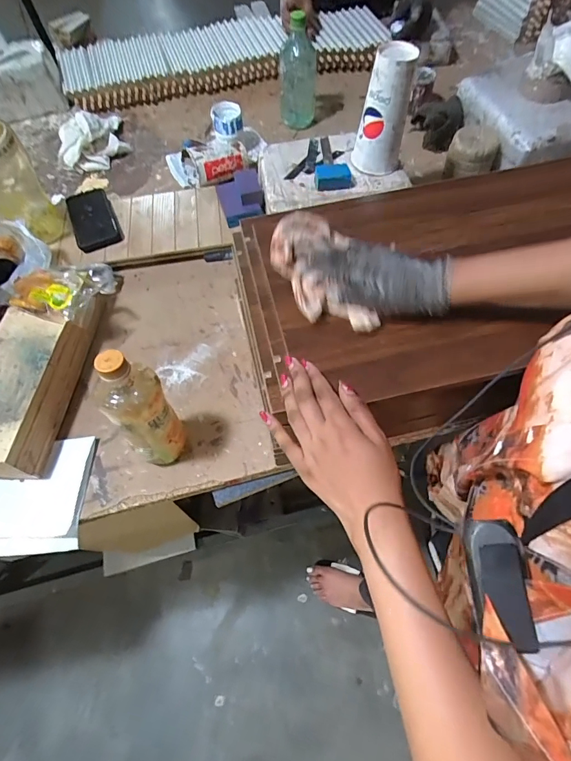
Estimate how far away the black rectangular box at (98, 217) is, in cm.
80.4
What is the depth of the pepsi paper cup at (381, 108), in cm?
65.8
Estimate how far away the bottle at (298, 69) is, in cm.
87.5
